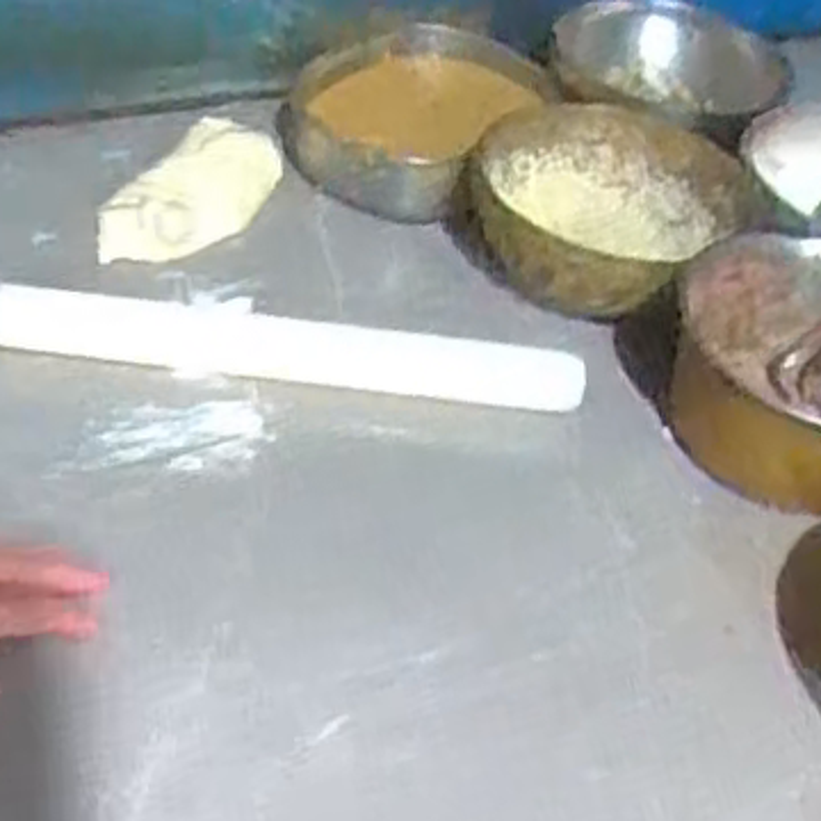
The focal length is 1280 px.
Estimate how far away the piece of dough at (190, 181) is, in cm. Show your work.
Edges: (102, 264), (257, 130)
Real span ≈ 11.5 cm
Span in pixels = sqrt((257 - 102)^2 + (264 - 130)^2) = 205 px
Distance from the camera = focal length * real span / span in pixels = 1280 * 11.5 / 205 = 71.8 cm
